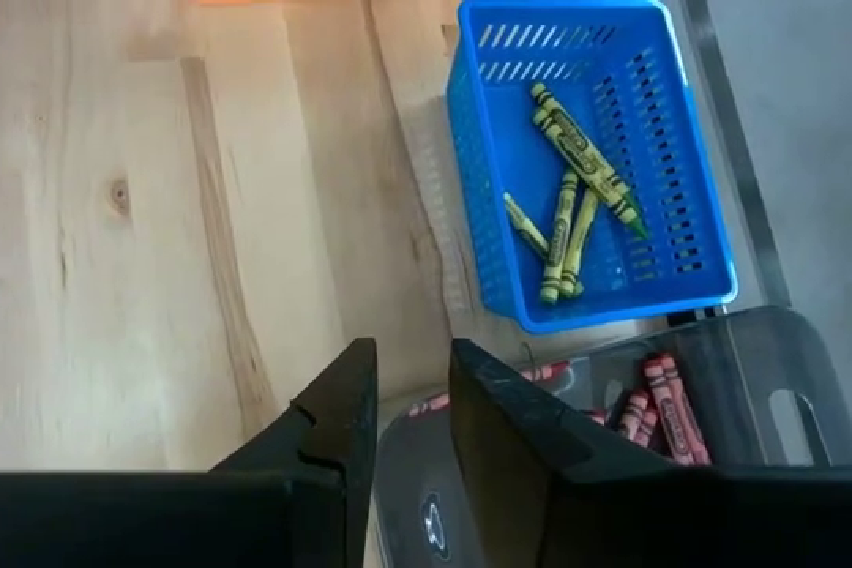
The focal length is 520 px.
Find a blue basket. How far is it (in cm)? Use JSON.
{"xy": [589, 46], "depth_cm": 27.0}
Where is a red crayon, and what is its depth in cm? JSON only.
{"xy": [669, 417], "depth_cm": 26.5}
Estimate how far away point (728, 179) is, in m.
1.378
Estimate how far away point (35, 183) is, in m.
0.232
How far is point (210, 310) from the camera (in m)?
0.239
